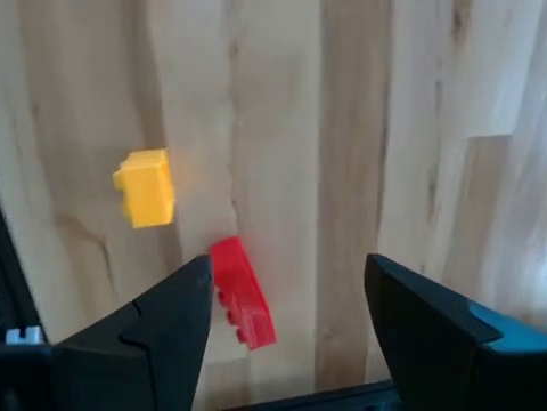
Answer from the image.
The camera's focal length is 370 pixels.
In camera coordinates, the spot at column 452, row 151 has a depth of 24.5 centimeters.
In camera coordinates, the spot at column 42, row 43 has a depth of 17.6 centimeters.
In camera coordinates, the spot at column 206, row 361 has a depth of 27.3 centimeters.
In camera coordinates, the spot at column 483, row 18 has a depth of 21.5 centimeters.
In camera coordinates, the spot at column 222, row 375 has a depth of 28.0 centimeters.
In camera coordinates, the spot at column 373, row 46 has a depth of 20.9 centimeters.
